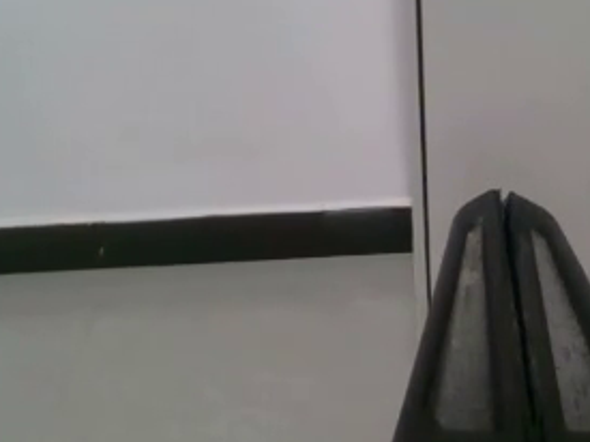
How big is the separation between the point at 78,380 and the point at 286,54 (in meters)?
0.367

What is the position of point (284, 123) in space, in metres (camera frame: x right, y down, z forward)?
(-0.007, -0.095, 0.701)

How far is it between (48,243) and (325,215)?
288mm

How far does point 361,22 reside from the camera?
2.077ft

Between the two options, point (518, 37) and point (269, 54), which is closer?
point (518, 37)

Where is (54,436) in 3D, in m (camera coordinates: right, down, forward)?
(-0.209, 0.194, 0.674)

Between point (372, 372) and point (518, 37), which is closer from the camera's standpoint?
point (518, 37)

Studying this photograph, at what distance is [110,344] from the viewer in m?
0.740

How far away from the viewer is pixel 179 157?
2.410 feet

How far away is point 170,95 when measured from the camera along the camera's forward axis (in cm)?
69.5

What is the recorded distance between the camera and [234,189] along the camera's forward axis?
75.0 centimetres

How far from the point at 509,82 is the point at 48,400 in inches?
20.71

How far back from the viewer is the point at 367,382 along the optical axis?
66.0cm

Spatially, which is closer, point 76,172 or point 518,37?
point 518,37

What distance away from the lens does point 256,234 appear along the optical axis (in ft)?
2.531

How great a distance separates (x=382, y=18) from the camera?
0.627 m

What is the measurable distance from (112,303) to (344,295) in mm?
241

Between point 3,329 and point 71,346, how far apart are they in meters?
0.079

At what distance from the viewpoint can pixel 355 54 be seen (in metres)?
0.652

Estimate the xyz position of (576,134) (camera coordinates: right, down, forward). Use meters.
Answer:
(0.180, -0.057, 0.425)

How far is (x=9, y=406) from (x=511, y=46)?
566 mm
